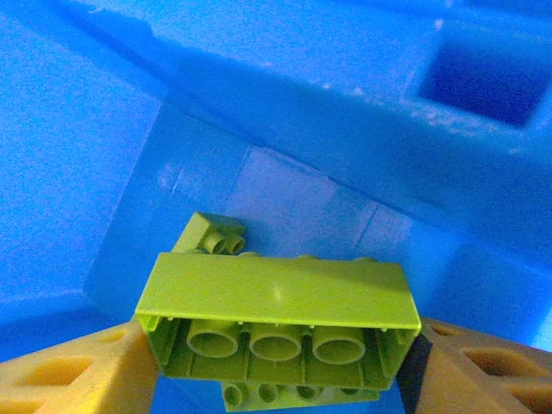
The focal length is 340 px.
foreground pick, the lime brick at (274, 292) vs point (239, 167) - The lime brick at (274, 292)
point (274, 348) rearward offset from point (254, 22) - 41 mm
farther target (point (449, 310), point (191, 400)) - Point (191, 400)
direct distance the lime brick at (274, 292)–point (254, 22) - 57 mm
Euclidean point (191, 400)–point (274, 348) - 107 mm
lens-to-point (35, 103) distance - 145 mm
